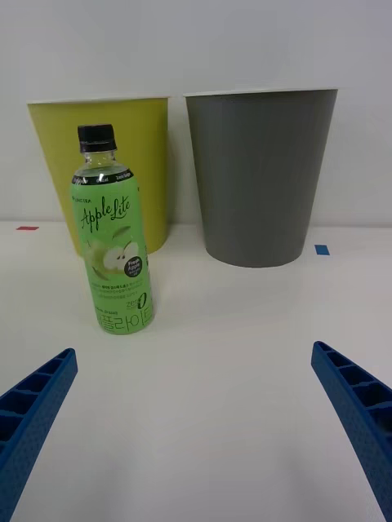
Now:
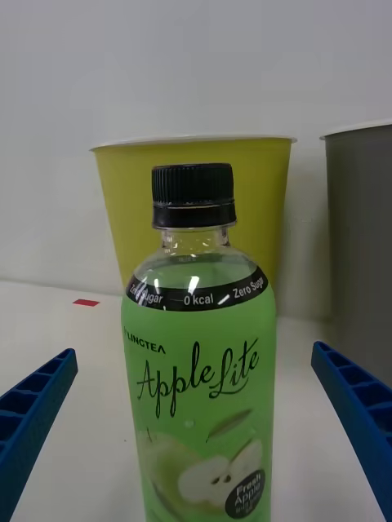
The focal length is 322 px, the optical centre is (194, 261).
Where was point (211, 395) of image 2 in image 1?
[111, 218]
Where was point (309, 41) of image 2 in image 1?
[177, 19]
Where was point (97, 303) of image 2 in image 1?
[36, 227]
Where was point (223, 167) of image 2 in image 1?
[108, 126]
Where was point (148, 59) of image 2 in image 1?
[56, 19]
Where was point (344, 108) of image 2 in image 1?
[205, 72]
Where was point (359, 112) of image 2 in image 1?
[215, 75]
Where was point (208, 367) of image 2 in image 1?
[109, 206]
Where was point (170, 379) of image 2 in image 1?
[94, 213]
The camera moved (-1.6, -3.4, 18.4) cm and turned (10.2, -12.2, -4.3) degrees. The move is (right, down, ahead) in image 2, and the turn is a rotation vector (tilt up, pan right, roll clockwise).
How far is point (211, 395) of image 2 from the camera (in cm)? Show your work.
Same point in image 1: (111, 218)
Lens distortion: small
Corrected for the turn = (111, 218) rotated by (-10.2, 12.2, 4.3) degrees = (183, 273)
Disparity in y = 273 - 395 = -122 px
Pixels from centre = 273 - 261 = 12 px
Depth = (focal length * move down - pixels from centre * move ahead) / disparity = (322 * (-3.4) - 12 * 18.4) / (-122) = (-1094.8 - 220.8) / (-122) = -1315.6 / (-122) = 10.8 cm
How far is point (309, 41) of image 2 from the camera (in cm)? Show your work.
Same point in image 1: (177, 19)
Lens distortion: too large to triangulate
Depth by eye ~ 33.4 cm
